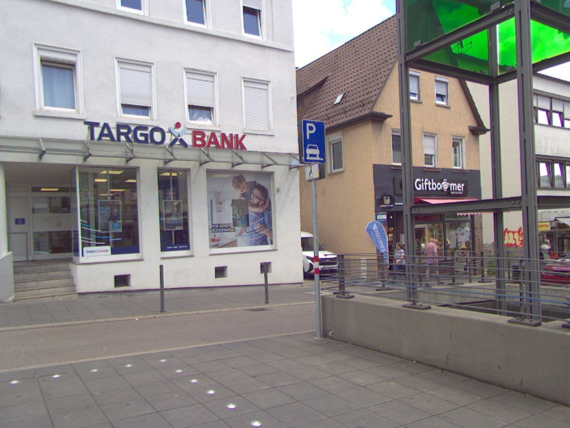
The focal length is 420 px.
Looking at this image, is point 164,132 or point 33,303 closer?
point 33,303

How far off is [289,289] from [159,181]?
19.8ft

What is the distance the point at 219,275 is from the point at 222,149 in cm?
381

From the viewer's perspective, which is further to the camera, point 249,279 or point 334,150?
point 334,150

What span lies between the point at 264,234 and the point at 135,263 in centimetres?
455

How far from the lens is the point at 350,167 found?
59.7 ft

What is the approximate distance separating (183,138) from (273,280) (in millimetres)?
5400

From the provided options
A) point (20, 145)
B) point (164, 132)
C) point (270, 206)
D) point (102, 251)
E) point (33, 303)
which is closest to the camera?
point (33, 303)

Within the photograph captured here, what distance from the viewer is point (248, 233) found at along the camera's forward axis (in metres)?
14.0

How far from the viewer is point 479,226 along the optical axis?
26.3m

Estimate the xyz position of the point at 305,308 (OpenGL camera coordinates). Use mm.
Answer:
(437, -2048, -9598)

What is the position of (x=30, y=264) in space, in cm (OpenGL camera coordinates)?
(-699, -133, -1092)

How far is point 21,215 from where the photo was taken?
13.4m

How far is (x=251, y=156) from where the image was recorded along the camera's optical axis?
13.9 meters

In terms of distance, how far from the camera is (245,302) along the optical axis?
10.3m

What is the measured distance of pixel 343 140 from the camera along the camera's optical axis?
1851 cm

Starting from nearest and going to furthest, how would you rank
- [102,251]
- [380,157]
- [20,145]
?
[20,145], [102,251], [380,157]

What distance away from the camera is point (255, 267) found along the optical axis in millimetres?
13864

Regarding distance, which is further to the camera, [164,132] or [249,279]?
[249,279]

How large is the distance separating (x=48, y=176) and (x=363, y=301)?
11.7 metres

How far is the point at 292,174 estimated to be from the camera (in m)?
14.9

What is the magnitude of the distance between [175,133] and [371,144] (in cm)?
861

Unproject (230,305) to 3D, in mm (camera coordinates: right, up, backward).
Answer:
(-1285, -2062, -9807)
